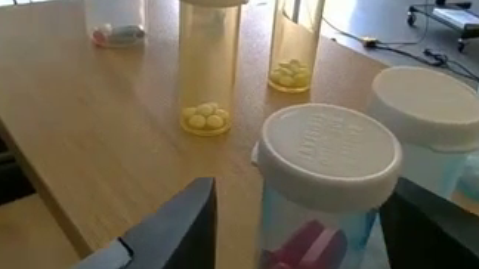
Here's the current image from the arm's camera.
How far the fingers are from the white cap near column 426, row 105?
1.3 in
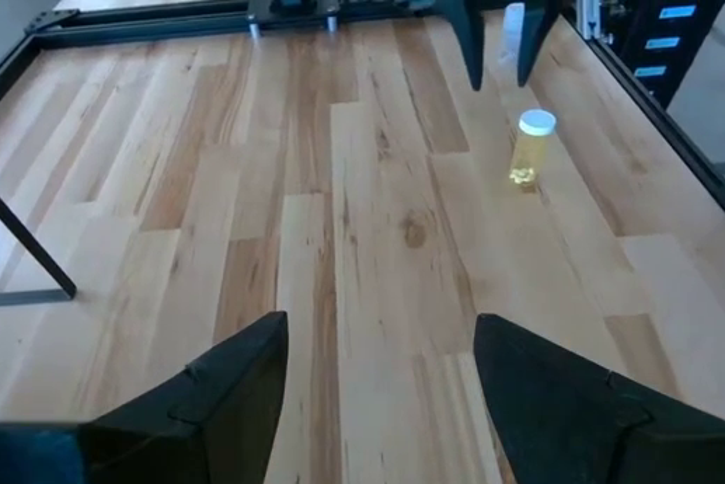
How far the fingers are from the yellow bottle?
A) 111.7 in
B) 25.5 in
C) 53.4 in
D) 12.2 in
D) 12.2 in
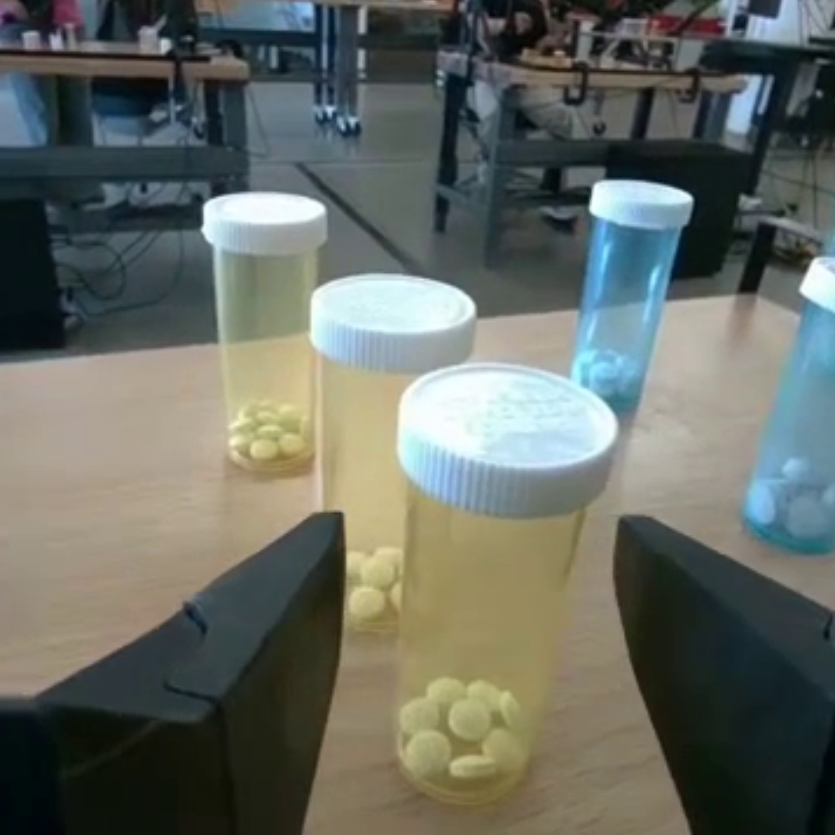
How far the fingers are from the white cap near column 506, row 429?
A) 1.1 in
B) 1.8 in
A) 1.1 in
